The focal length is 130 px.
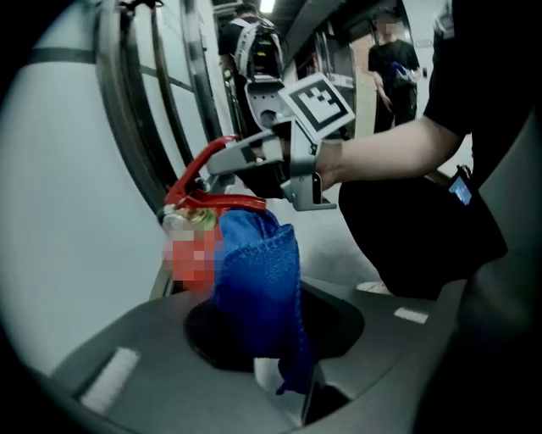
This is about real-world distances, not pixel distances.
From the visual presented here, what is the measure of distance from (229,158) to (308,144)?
94 millimetres

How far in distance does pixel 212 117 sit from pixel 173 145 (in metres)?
0.713

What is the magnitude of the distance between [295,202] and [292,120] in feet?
0.309

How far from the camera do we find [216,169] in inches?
6.22

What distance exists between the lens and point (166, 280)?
12.39 inches

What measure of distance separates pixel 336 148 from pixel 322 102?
0.214 feet

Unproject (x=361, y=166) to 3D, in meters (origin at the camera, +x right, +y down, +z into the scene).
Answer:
(0.125, -0.068, 0.149)

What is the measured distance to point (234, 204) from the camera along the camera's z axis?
11.7 centimetres

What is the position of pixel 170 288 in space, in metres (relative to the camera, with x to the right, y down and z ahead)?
(-0.314, 0.229, 0.306)

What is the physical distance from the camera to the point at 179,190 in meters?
0.108

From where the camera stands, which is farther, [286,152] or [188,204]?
[286,152]

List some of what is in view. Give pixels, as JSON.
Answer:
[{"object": "blue cloth", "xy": [259, 285]}, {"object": "person", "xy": [395, 68]}]

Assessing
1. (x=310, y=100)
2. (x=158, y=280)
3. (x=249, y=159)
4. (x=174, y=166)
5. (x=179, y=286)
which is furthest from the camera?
(x=174, y=166)

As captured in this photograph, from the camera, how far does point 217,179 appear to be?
1.106 m

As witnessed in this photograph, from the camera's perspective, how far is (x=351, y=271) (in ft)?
1.443

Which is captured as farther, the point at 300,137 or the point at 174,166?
the point at 174,166

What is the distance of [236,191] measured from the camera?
117.8cm

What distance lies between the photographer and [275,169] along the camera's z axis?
0.172 m
